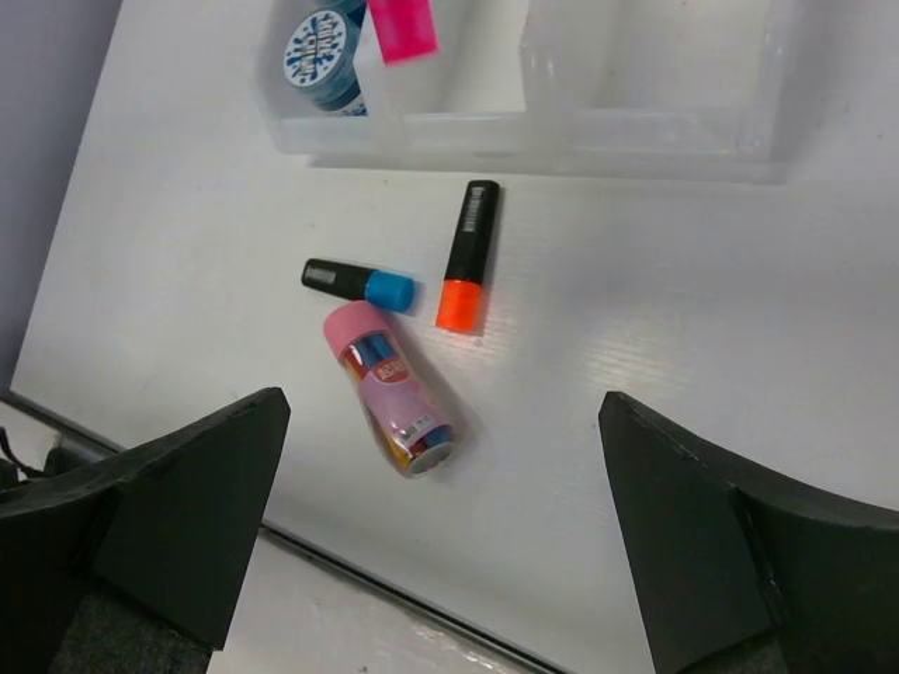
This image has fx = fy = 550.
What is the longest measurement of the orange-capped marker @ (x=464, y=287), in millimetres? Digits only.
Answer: 103
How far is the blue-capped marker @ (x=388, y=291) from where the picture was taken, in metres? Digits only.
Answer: 0.39
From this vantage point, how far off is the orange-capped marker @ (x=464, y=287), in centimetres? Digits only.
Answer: 36
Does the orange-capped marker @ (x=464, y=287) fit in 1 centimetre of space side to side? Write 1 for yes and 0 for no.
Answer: 0
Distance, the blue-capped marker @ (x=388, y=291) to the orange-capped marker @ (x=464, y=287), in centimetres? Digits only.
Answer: 6
